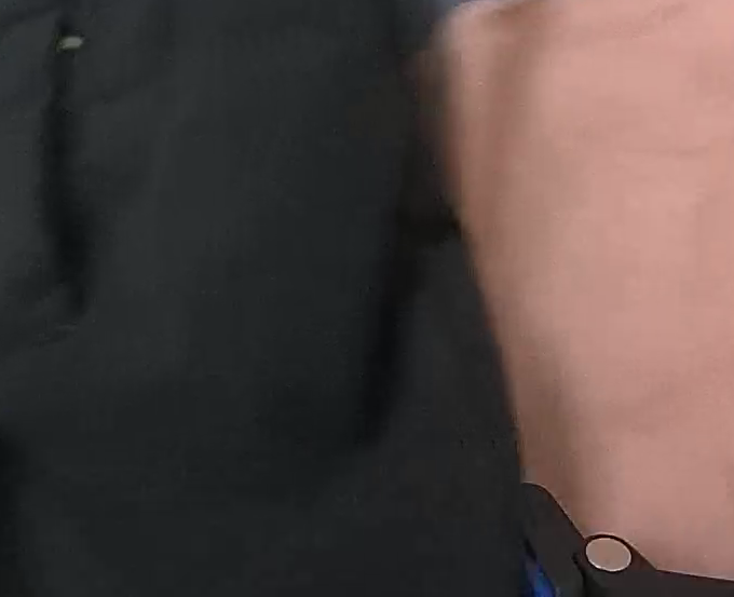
What is the depth value of the spot at pixel (545,215)? Use a full sentence. Answer: The spot at pixel (545,215) lies at roughly 121 millimeters from the camera.
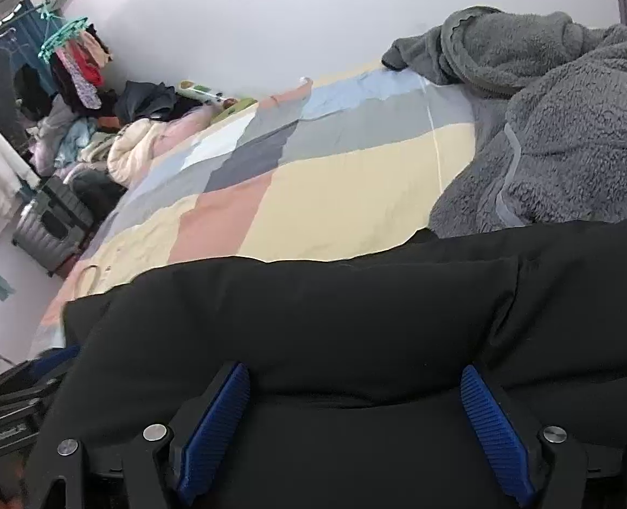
What is the depth value of the spot at pixel (170,150)? Use a full sentence. Answer: The spot at pixel (170,150) lies at roughly 966 millimeters from the camera.
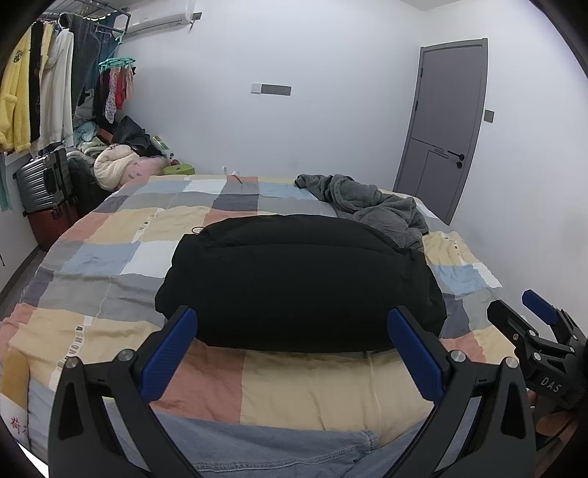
What is the depth value of the spot at pixel (371,238)? Use a full sentence. Answer: The spot at pixel (371,238) lies at roughly 467 millimeters from the camera.
